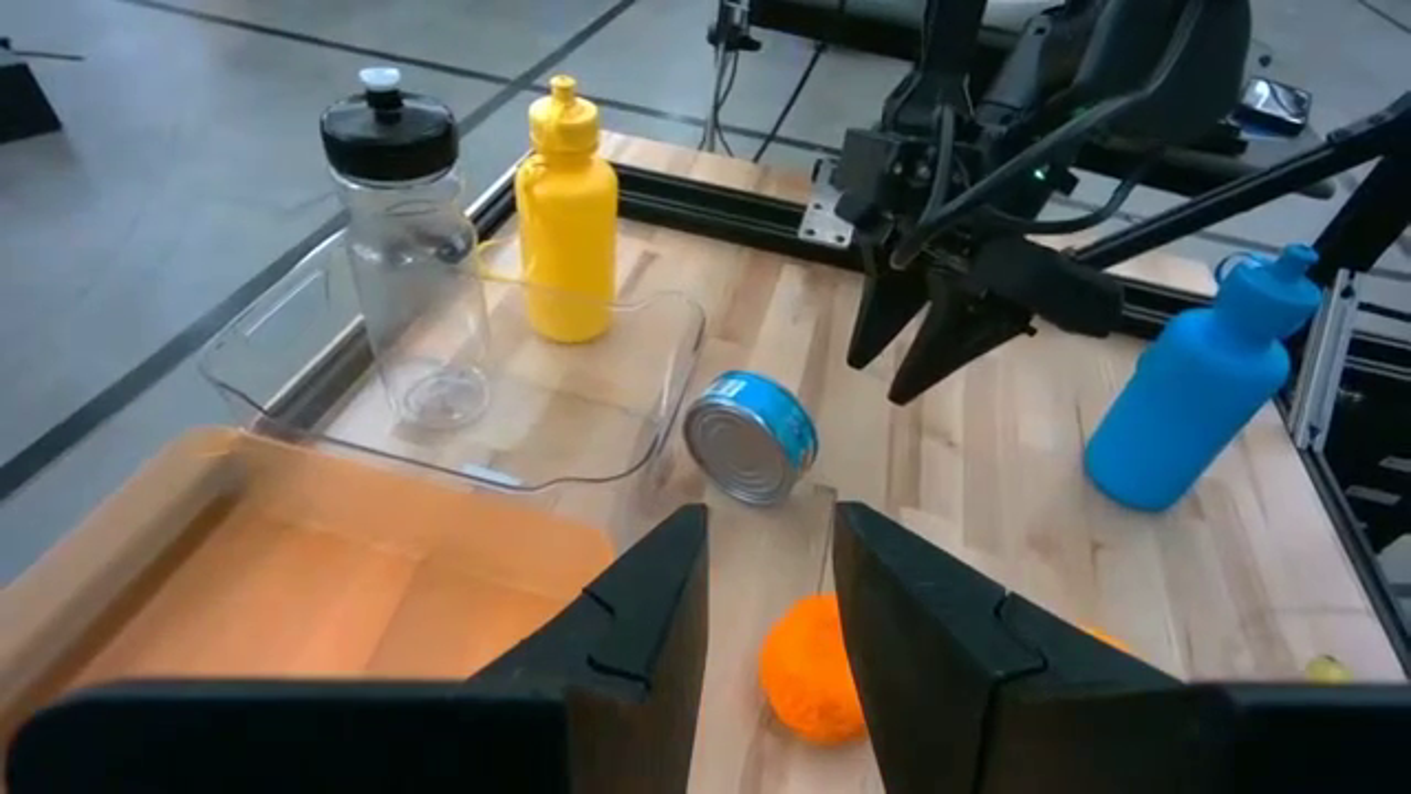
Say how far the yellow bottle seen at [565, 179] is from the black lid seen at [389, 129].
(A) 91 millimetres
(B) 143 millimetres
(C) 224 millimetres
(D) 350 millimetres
B
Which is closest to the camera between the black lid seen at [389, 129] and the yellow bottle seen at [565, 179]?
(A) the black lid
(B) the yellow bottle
A
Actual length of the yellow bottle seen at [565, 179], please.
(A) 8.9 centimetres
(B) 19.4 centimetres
B
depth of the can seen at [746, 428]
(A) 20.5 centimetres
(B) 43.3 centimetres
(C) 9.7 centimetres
B
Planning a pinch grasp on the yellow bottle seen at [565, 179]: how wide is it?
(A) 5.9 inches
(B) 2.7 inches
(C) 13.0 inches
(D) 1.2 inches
B
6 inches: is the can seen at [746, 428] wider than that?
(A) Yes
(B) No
B
